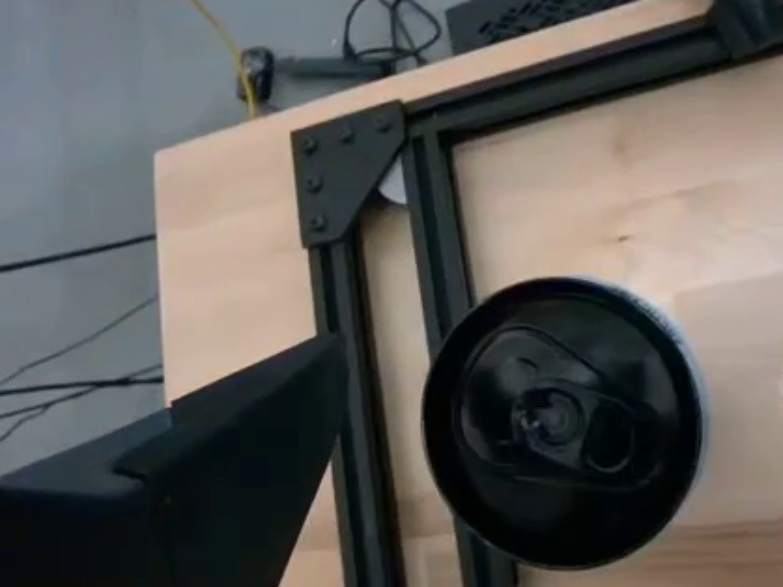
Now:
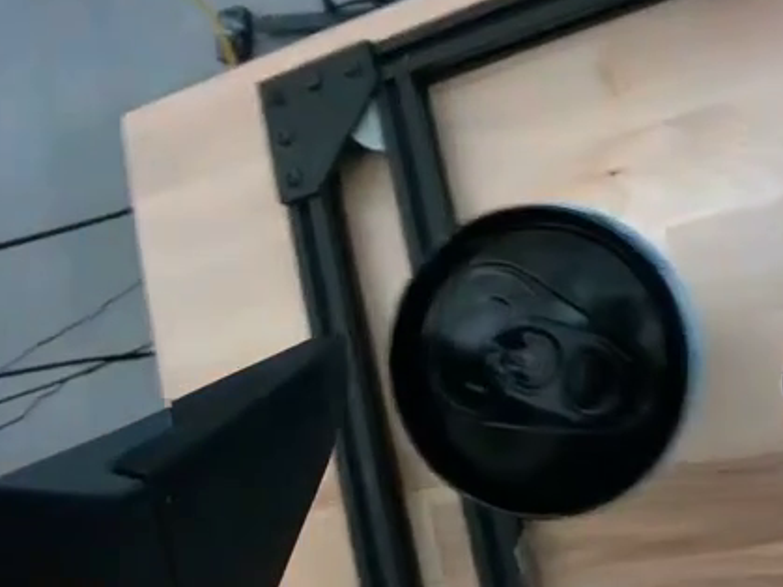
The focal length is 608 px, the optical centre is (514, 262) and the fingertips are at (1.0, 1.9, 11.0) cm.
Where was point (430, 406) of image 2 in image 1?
[456, 458]
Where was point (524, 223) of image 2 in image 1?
[551, 293]
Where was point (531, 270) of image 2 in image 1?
[555, 334]
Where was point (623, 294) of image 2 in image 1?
[639, 360]
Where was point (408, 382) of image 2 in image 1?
[437, 435]
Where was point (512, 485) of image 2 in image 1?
[532, 535]
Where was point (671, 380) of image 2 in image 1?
[684, 441]
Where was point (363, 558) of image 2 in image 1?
out of view
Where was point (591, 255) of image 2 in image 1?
[612, 324]
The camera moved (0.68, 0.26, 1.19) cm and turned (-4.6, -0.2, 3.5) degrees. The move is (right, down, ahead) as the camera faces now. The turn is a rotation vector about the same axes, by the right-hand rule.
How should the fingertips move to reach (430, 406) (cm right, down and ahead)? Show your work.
Same point in image 1: (456, 458)
Lens distortion: small
Without the rotation = (456, 458) rotated by (4.6, 0.2, -3.5) degrees = (470, 408)
Parallax in x = 470 − 430 = 40 px
Pixels from centre = 470 − 514 = -44 px
Depth = (focal length × move right − pixels from centre × move ahead) ÷ parallax = (608 × 0.68 − (-44) × 1.19) ÷ 40 = (413.44 − (-52.36)) ÷ 40 = 465.8 ÷ 40 = 11.6 cm
Right of the camera = (x − centre x) × depth ÷ focal length = (430 − 514) × 11.6 ÷ 608 = -1.6 cm
Down from the camera = (y − centre y) × depth ÷ focal length = (406 − 262) × 11.6 ÷ 608 = 2.7 cm
Offset = (right, down, depth) − fingertips = (-1.6, 2.7, 11.6) − (1.0, 1.9, 11.0) = (-2.6, 0.8, 0.6) cm
Between the fingers? maybe
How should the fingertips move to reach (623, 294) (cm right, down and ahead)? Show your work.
Same point in image 1: (639, 360)
Lens distortion: small, but the parallax is too slight for a reliable depth
Depth ≈ 10.7 cm
Right of the camera = (x − centre x) × depth ÷ focal length = (623 − 514) × 10.7 ÷ 608 = 1.9 cm
Down from the camera = (y − centre y) × depth ÷ focal length = (294 − 262) × 10.7 ÷ 608 = 0.6 cm
Offset = (right, down, depth) − fingertips = (1.9, 0.6, 10.7) − (1.0, 1.9, 11.0) = (0.9, -1.3, -0.3) cm
Between the fingers? maybe
